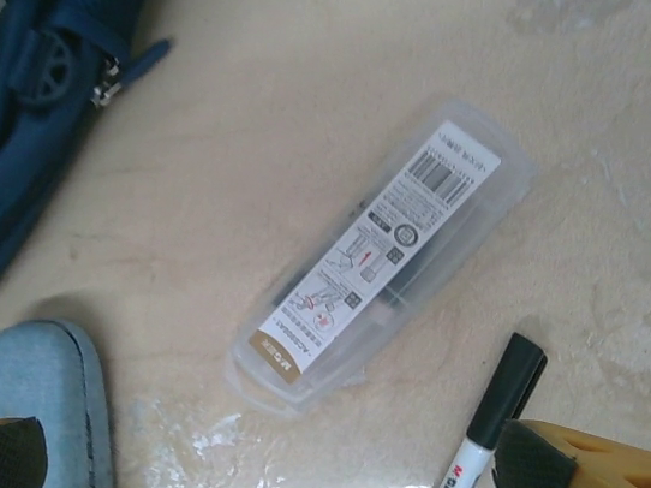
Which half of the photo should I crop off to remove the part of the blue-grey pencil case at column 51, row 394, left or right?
left
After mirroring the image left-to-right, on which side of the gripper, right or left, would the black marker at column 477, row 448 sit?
left
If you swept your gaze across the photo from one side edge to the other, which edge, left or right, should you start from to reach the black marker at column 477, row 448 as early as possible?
right
